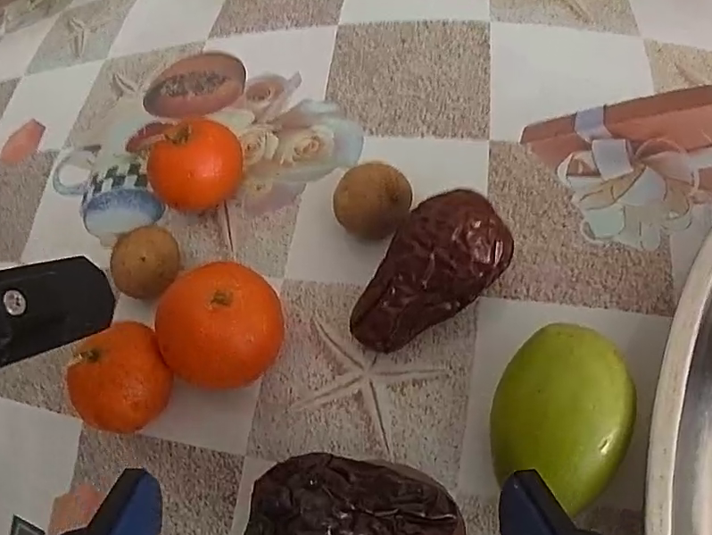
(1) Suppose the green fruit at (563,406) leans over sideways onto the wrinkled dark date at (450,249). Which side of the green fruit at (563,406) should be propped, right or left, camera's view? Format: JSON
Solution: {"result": "left"}
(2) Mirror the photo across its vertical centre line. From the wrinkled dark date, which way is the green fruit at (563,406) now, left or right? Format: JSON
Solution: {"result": "left"}
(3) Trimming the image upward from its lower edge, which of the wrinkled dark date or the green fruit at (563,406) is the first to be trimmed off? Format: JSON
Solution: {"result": "the green fruit"}
